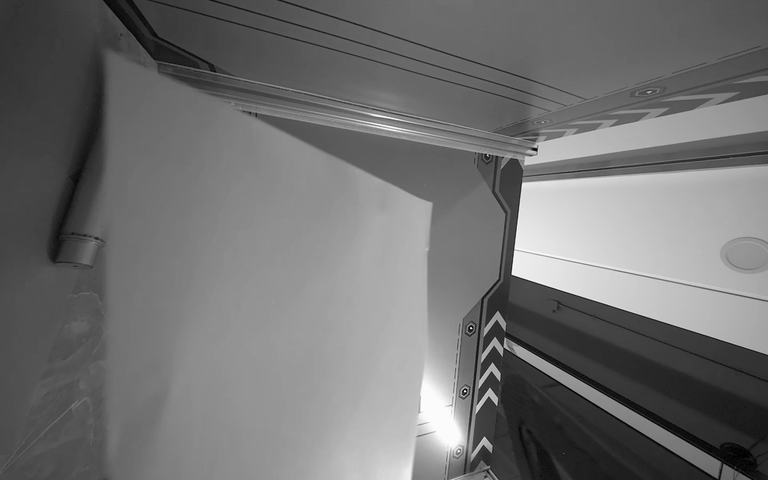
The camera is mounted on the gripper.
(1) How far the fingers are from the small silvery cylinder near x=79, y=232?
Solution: 324 millimeters.
